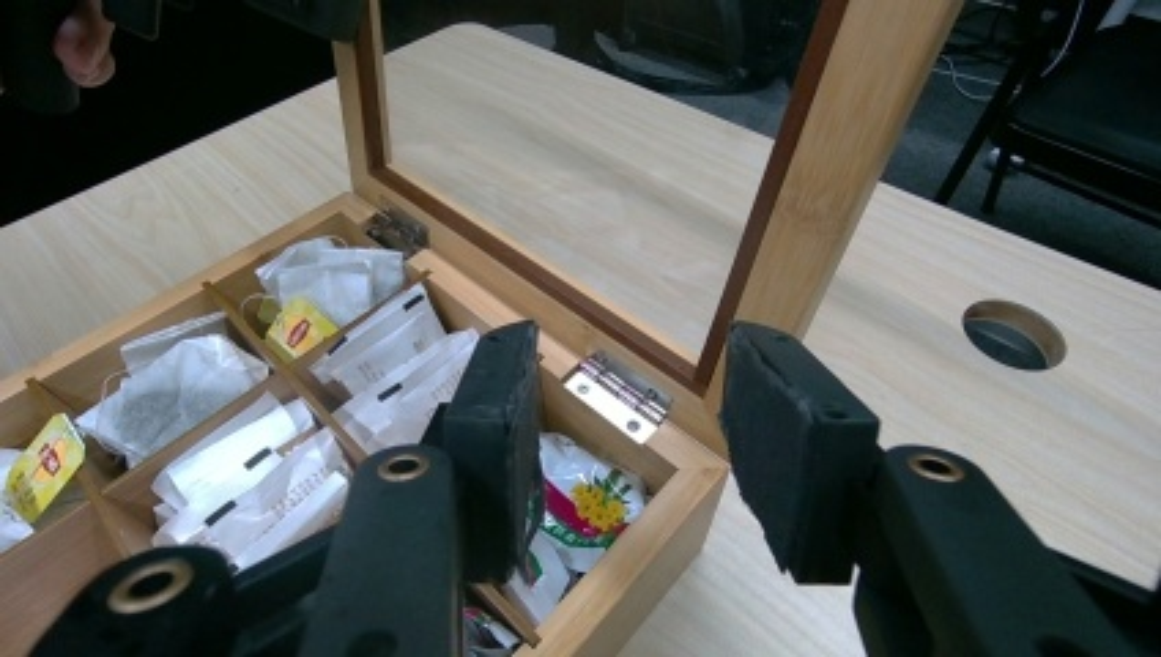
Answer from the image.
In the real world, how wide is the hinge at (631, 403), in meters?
0.019m
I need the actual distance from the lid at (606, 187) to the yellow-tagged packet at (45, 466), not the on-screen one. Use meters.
0.218m
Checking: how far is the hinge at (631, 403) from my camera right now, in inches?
8.4in
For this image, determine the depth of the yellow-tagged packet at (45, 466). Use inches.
8.1in
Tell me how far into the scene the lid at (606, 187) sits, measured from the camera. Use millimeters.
209mm
